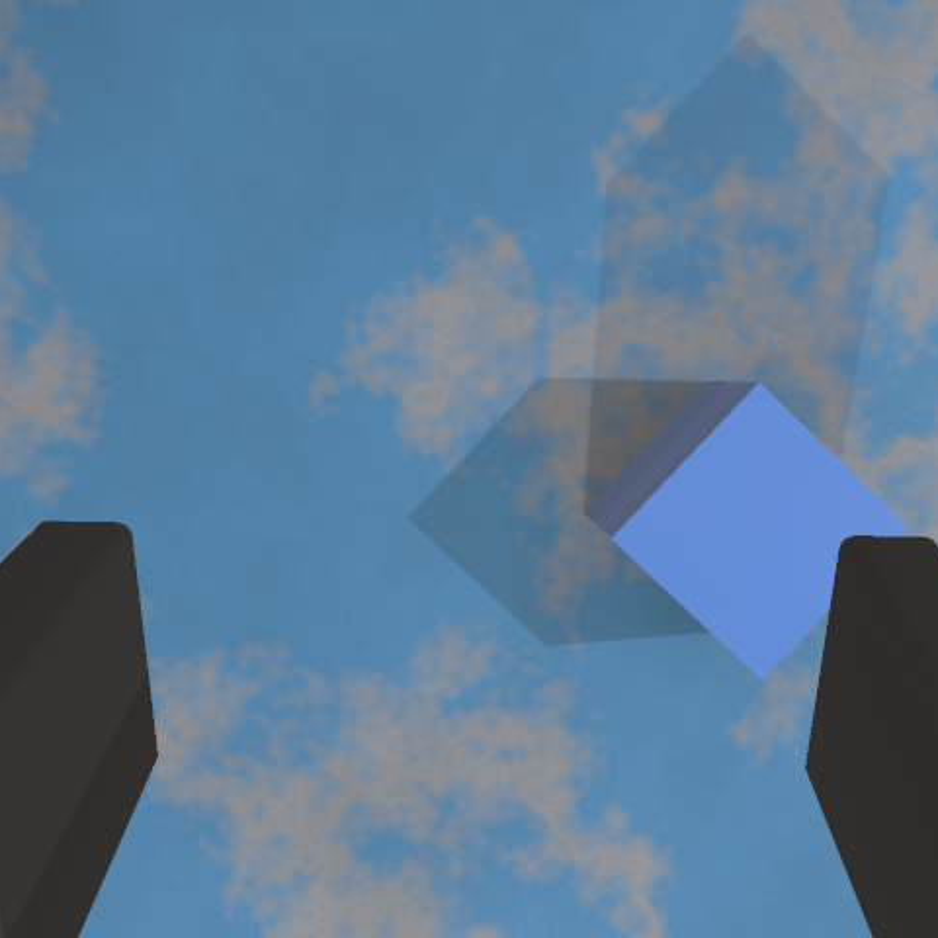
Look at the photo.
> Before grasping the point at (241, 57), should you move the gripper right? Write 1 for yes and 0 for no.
0
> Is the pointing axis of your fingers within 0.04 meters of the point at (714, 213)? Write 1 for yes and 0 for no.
0
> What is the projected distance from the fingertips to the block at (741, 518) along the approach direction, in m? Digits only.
0.104
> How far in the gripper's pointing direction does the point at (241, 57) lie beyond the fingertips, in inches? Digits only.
6.6
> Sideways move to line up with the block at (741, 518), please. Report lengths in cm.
right: 4.8
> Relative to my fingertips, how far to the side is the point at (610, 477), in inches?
right: 1.1
